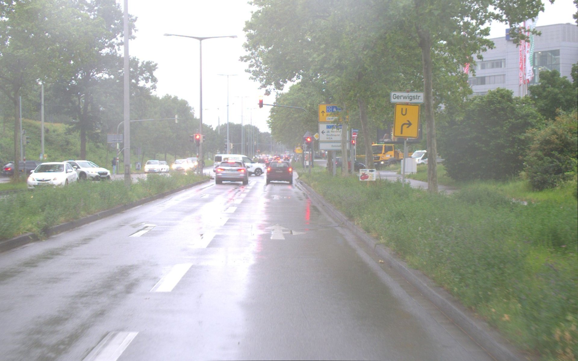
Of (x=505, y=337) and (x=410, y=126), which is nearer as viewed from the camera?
(x=505, y=337)

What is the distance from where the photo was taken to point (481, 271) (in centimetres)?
1041

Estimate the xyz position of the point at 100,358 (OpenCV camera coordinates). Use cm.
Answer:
(-143, 139, 793)

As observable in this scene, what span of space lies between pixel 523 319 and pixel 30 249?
10536 millimetres

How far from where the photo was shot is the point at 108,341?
340 inches

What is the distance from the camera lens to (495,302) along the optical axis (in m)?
9.49

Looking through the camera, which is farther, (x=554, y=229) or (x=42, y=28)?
(x=42, y=28)

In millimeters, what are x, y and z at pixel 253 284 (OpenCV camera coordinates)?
(-415, 1339, 12910)

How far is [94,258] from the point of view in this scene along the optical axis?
15723mm

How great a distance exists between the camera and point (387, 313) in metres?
22.8

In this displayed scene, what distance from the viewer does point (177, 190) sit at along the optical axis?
42225 mm

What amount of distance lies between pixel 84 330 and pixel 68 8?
46.8 metres

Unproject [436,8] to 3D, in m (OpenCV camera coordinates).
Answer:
(3.02, -3.37, 20.74)

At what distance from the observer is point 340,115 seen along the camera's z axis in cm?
6590

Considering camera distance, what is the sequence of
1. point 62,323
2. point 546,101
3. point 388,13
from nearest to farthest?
1. point 62,323
2. point 388,13
3. point 546,101

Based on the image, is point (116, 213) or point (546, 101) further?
point (546, 101)

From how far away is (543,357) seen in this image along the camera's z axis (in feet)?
24.0

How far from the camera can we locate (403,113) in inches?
903

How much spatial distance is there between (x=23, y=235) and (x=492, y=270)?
384 inches

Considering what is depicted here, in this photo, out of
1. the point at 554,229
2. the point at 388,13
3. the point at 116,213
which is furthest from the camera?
the point at 116,213

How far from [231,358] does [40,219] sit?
12690 mm

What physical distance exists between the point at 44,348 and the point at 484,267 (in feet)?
14.8

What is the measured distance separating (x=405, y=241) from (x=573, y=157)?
29.1 meters
